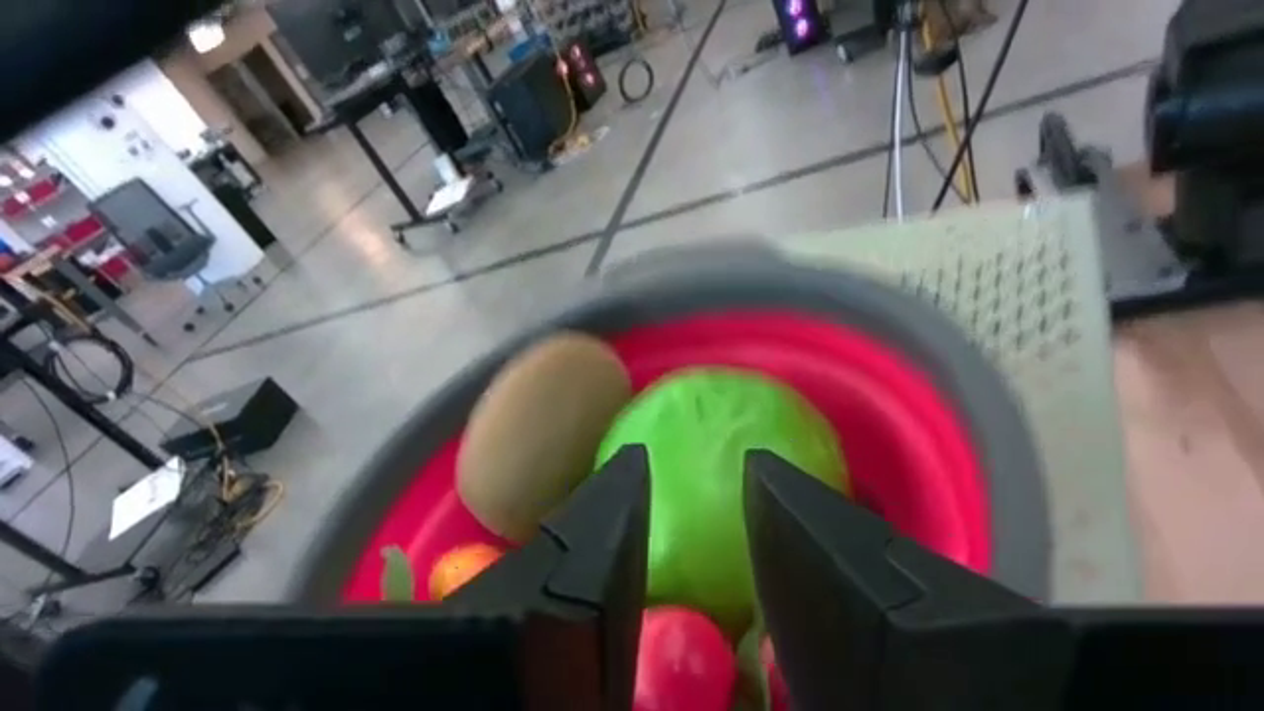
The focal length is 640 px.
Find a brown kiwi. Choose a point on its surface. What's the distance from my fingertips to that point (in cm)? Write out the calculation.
Where the fingertips would meet: at (696, 473), depth ≈ 11.0 cm
Brown kiwi: at (536, 423), depth ≈ 20.0 cm
Forward = object depth − fingertip depth = 20.0 − 11.0 = 9.0 cm
Right of the fingertips ≈ -4.2 cm
Down from the fingertips ≈ 0.0 cm
Straight-line distance = √(forward² + right² + down²) = √(9.0² + (-4.2)² + 0.0²) = 9.9 cm
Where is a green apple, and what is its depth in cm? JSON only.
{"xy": [711, 465], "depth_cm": 15.9}
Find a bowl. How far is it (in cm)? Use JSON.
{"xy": [929, 423], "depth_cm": 15.8}
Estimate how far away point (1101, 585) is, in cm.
16.9
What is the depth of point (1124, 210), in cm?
42.2
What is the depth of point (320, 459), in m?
2.43
